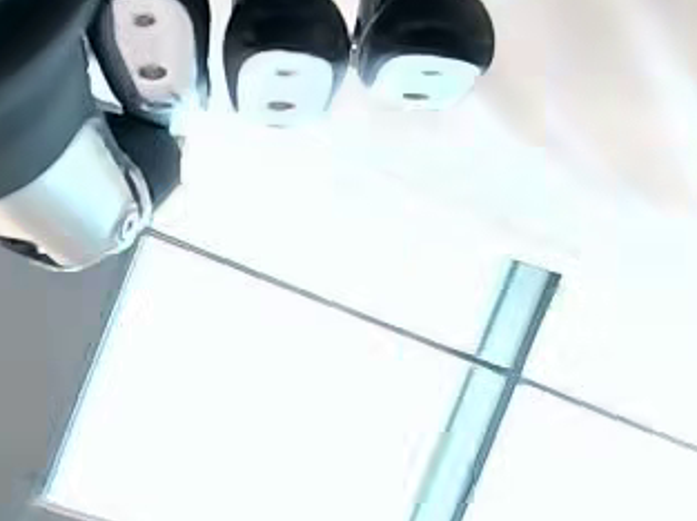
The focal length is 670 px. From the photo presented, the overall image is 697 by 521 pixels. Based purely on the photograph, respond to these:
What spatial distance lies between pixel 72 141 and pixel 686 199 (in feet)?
0.987

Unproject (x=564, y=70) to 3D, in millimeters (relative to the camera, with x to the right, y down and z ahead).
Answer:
(81, -73, 269)

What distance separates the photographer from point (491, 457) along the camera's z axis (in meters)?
2.407

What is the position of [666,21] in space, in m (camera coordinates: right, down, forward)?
(0.099, -0.076, 0.225)

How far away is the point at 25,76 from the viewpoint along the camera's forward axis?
0.198 feet

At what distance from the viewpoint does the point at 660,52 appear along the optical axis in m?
0.239

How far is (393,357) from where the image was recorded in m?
2.285

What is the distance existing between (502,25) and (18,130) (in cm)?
22.1

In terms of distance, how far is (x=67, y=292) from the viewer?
1.868m

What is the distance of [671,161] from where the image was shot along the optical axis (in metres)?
0.297

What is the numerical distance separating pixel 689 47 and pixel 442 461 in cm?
226.2

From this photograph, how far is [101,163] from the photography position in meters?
0.097

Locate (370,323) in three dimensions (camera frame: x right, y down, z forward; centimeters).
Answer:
(6.5, 20.4, 224.3)

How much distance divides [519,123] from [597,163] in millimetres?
39

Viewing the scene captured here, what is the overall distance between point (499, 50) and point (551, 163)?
0.282ft

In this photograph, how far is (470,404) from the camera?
2.376 meters

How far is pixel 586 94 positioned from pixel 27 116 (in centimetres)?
24.9

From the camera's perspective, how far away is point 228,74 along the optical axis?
0.373 feet
